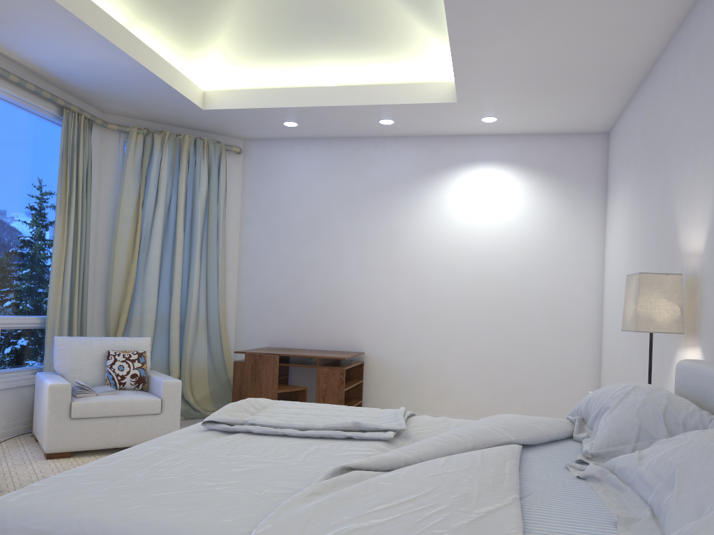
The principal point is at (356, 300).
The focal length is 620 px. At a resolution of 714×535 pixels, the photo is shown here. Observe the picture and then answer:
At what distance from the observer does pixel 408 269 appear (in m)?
5.36

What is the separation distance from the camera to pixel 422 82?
4672 millimetres

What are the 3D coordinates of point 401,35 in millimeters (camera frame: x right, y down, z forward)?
(318, -1876, 4370)

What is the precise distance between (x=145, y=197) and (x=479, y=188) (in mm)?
2819

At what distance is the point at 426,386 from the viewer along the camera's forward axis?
5298 mm

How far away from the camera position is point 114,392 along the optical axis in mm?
3915

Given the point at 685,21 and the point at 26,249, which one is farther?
the point at 26,249

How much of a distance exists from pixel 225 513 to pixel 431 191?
4.37m

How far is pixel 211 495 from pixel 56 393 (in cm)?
268

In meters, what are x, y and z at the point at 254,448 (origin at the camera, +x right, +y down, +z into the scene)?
(-0.31, 0.44, 1.86)

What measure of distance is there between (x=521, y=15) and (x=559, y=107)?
4.87ft

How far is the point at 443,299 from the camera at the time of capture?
5288 millimetres

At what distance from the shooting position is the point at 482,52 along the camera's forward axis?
3.62m

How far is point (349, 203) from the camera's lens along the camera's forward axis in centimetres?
548

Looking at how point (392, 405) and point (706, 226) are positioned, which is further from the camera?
point (392, 405)

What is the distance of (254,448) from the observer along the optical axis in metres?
1.86

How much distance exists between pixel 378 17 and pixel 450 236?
186cm

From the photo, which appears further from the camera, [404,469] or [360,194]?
[360,194]

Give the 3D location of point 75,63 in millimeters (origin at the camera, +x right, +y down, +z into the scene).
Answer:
(-1846, -1555, 4050)

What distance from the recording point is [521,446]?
2055mm

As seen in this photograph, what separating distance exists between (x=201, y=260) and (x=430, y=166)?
2.15 metres

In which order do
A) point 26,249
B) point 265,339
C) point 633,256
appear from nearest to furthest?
point 633,256
point 26,249
point 265,339

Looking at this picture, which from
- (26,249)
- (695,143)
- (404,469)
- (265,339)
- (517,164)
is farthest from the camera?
(265,339)
